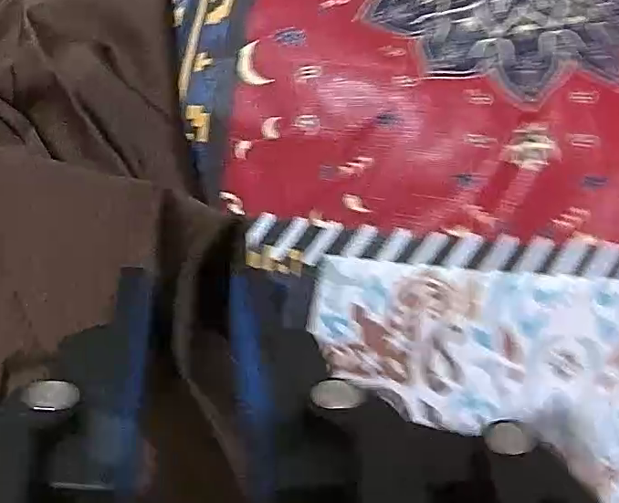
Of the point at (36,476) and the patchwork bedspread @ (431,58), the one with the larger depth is the patchwork bedspread @ (431,58).
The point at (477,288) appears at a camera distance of 15.0 cm.
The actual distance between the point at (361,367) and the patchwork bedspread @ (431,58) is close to 9.3 cm.
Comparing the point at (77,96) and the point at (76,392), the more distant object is the point at (77,96).
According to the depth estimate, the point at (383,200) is 15.9 cm from the camera.
